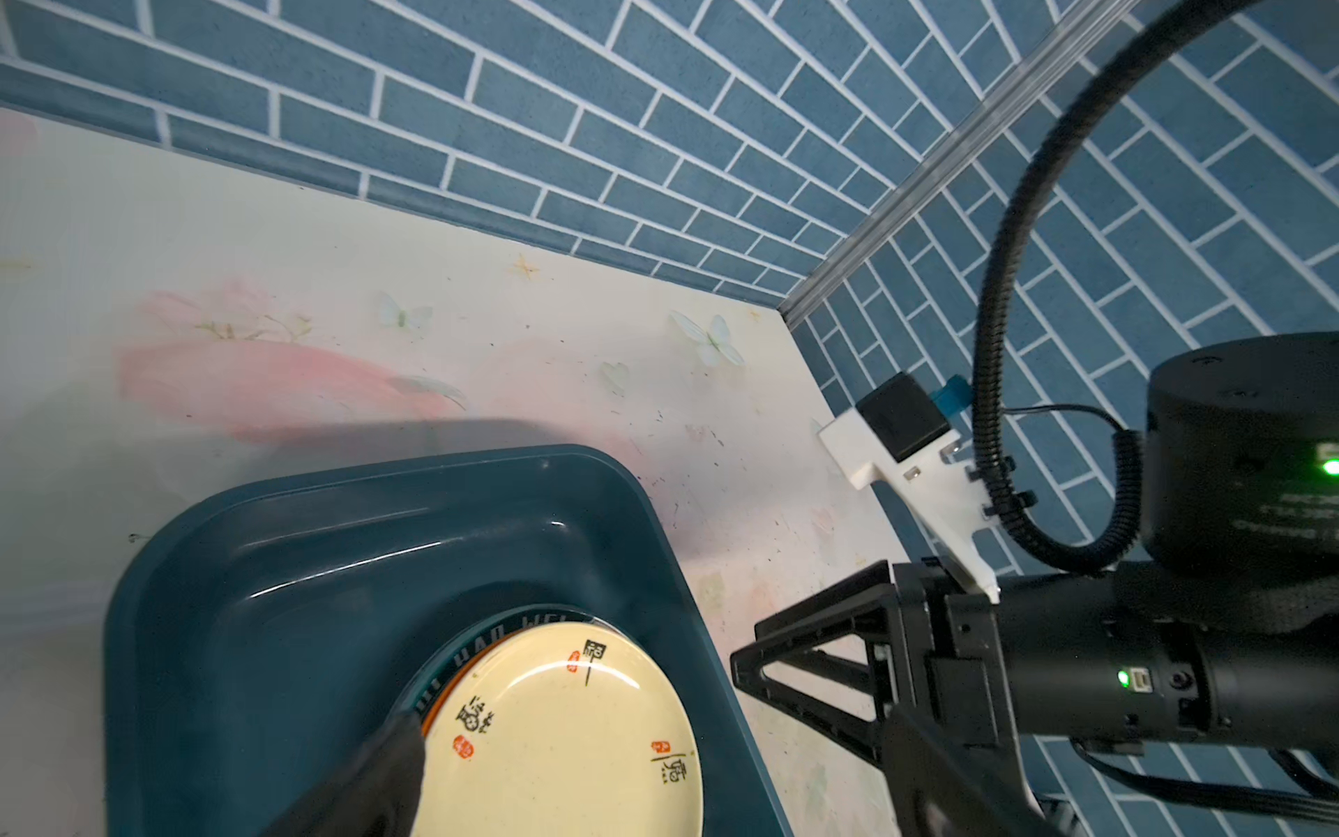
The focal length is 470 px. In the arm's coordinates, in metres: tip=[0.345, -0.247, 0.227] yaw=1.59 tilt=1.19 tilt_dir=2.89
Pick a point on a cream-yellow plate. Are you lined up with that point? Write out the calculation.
Cream-yellow plate: at (560, 734)
Spot straight below the gripper: (407, 797)
Error right in the picture ≈ 0.063 m
Error up in the picture ≈ 0.026 m
Picture right, in the arm's axes = (cos(yaw), sin(yaw)) = (cos(1.59), sin(1.59)) = (-0.019, 1.000)
Picture up, in the arm's axes = (-sin(yaw), cos(yaw)) = (-1.000, -0.019)
Move = error right × picture right + error up × picture up = 0.063 × (-0.019, 1.000) + 0.026 × (-1.000, -0.019) = (-0.027, 0.063) m
Goal = tip + move = (0.345, -0.247) + (-0.027, 0.063) = (0.318, -0.184) m
Distance to move = √((-0.027)² + 0.063²) = 0.069 m
Lined up (within 0.02 m)? 0.069 ≥ 0.02, so no
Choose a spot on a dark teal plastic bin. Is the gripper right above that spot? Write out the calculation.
Dark teal plastic bin: at (290, 600)
Spot straight below the gripper: (407, 797)
Error right in the picture ≈ -0.081 m
Error up in the picture ≈ 0.078 m
Picture right, in the arm's axes = (cos(yaw), sin(yaw)) = (cos(1.59), sin(1.59)) = (-0.019, 1.000)
Picture up, in the arm's axes = (-sin(yaw), cos(yaw)) = (-1.000, -0.019)
Move = error right × picture right + error up × picture up = -0.081 × (-0.019, 1.000) + 0.078 × (-1.000, -0.019) = (-0.076, -0.082) m
Goal = tip + move = (0.345, -0.247) + (-0.076, -0.082) = (0.269, -0.329) m
Distance to move = √((-0.076)² + (-0.082)²) = 0.112 m
Lined up (within 0.02 m)? 0.112 ≥ 0.02, so no
